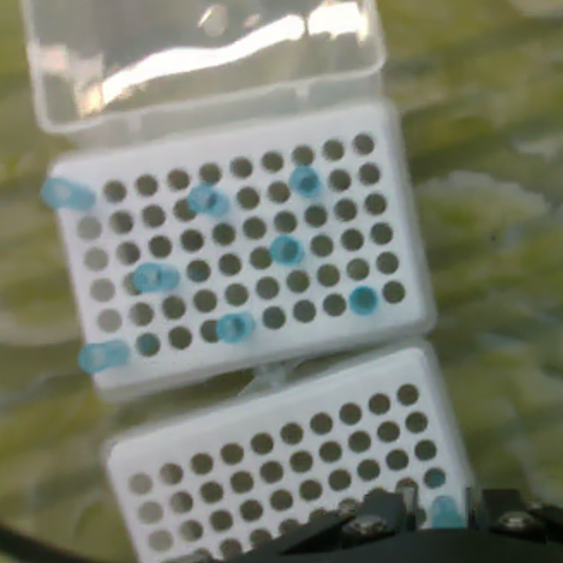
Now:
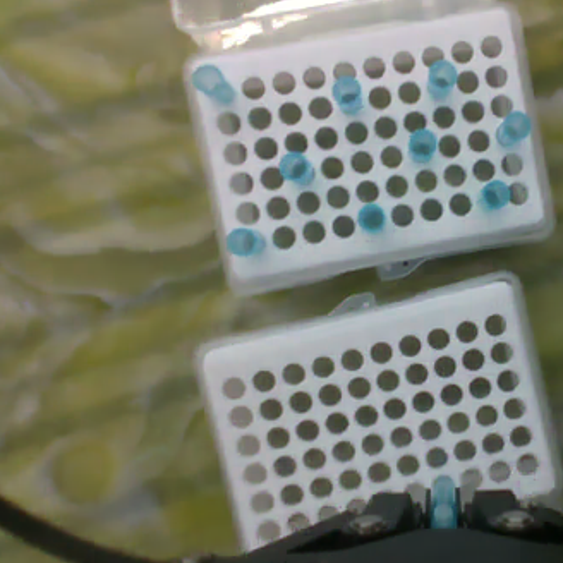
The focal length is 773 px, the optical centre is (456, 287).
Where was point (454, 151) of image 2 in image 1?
[326, 251]
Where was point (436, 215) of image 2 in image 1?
[309, 316]
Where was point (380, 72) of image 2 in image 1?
[247, 172]
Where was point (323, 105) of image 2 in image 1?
[188, 207]
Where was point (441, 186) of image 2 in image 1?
[314, 286]
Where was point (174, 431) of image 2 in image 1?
[61, 530]
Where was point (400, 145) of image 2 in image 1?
[269, 246]
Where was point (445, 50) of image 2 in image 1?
[315, 148]
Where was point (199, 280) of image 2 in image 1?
[84, 374]
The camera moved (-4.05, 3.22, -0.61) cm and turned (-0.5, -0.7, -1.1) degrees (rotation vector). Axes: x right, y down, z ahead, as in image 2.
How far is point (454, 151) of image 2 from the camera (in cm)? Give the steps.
Match in image 1: (326, 251)
Lens distortion: small
Without the rotation = (326, 251) rotated by (0.5, 0.7, 1.1) degrees = (336, 242)
Parallax in x = 336 - 454 = -118 px
Pixels from centre = 336 - 456 = -120 px
Depth = (focal length · move right - pixels from centre · move ahead) / parallax = (773 · (-4.05) - (-120) · (-0.61)) / (-118) = (-3130.65 - 73.2) / (-118) = -3203.85 / (-118) = 27.2 cm
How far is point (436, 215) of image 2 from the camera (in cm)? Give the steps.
Match in image 1: (309, 316)
Lens distortion: small
Without the rotation = (309, 316) rotated by (0.5, 0.7, 1.1) degrees = (318, 306)
Parallax in x = 318 - 436 = -118 px
Pixels from centre = 318 - 456 = -138 px
Depth = (focal length · move right - pixels from centre · move ahead) / parallax = (773 · (-4.05) - (-138) · (-0.61)) / (-118) = (-3130.65 - 84.18) / (-118) = -3214.83 / (-118) = 27.2 cm
